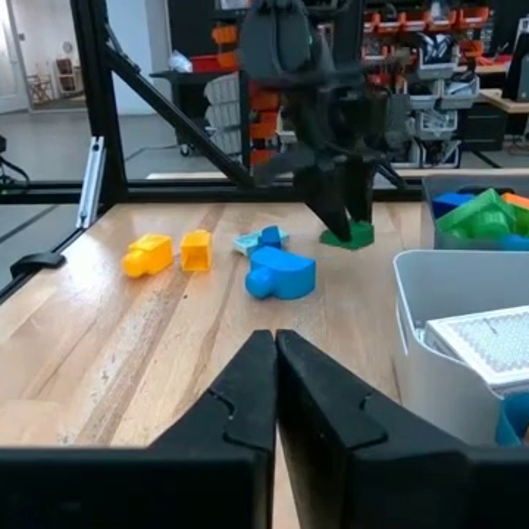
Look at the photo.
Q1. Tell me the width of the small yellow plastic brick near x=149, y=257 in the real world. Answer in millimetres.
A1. Edge to edge, the small yellow plastic brick near x=149, y=257 spans 54 mm.

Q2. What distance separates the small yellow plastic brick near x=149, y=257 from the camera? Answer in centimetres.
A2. Along the camera's viewing axis, the small yellow plastic brick near x=149, y=257 is 52.5 cm out.

